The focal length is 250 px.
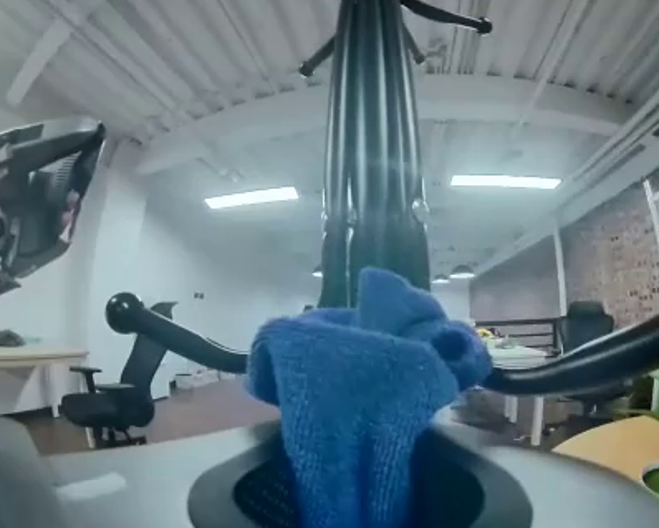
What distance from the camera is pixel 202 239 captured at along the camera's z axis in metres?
4.14

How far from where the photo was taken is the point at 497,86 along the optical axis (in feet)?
5.04

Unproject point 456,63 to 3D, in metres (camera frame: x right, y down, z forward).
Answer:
(0.929, -1.620, 1.558)

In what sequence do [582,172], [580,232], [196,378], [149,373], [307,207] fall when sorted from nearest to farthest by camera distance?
[149,373] → [582,172] → [580,232] → [196,378] → [307,207]

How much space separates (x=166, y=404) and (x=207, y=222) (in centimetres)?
291.1

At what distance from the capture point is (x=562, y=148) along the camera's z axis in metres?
2.01

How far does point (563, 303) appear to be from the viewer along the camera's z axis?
2648 millimetres

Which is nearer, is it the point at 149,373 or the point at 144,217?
the point at 149,373

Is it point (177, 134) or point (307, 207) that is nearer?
point (177, 134)

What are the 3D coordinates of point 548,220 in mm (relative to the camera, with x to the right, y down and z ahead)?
(3386, -770, 3043)

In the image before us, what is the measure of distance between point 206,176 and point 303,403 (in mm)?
4025

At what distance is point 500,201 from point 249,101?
3500 mm

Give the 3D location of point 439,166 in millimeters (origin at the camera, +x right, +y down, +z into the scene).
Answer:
(1384, -1295, 2962)

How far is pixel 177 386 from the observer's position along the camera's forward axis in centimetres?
311.8

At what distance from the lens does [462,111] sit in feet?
5.49

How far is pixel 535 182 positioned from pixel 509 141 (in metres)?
0.59

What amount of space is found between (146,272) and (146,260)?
15.3cm

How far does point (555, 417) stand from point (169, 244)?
509.8 cm

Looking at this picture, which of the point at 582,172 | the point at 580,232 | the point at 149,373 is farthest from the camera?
the point at 580,232

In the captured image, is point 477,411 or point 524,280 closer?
point 477,411

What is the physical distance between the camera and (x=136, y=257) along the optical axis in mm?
2839

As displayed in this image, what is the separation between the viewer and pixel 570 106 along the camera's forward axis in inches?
52.53

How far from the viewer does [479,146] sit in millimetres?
2434
